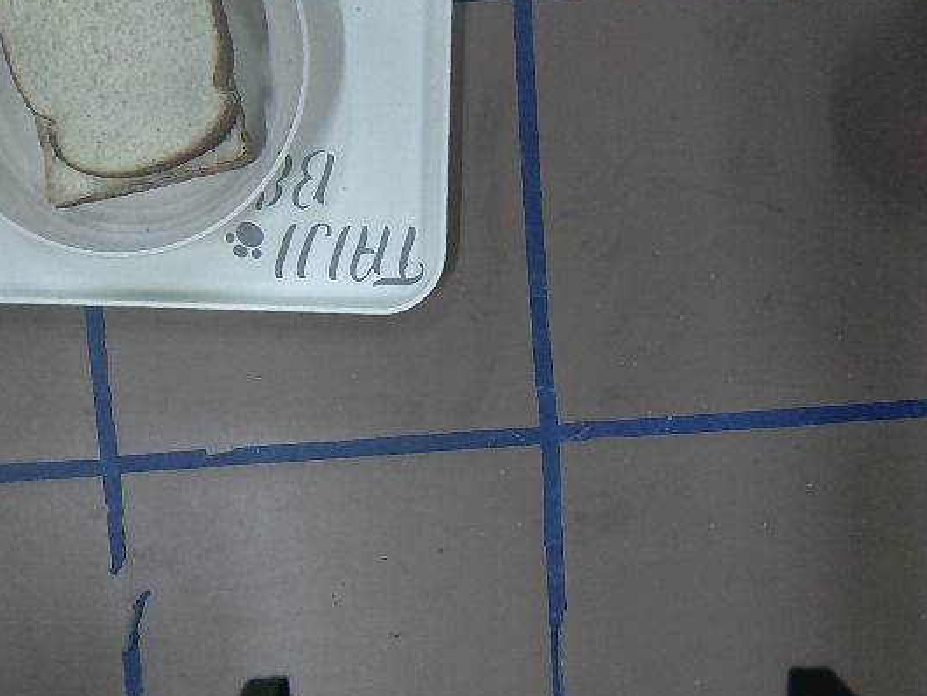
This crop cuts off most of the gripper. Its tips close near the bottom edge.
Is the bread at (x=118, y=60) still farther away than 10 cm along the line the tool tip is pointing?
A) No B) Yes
B)
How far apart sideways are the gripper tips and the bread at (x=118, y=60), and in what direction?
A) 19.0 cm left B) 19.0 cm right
A)
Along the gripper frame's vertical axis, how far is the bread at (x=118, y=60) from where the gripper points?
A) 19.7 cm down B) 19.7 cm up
B)
